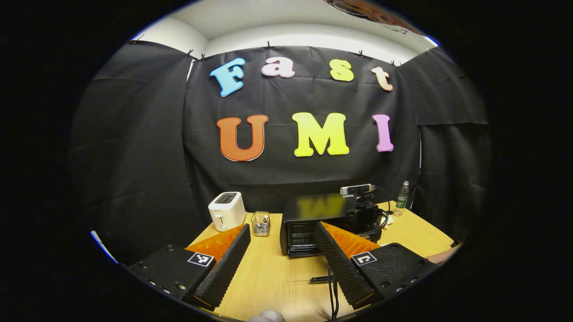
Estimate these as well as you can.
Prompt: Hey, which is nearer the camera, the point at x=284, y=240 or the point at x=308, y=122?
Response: the point at x=284, y=240

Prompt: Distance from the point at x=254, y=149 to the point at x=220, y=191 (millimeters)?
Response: 344 mm

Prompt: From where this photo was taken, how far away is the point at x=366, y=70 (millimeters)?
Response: 704 mm

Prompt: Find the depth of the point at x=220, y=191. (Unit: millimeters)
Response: 759 mm

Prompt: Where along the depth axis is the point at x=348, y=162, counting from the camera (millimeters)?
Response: 751 mm

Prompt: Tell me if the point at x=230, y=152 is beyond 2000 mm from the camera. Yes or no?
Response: no

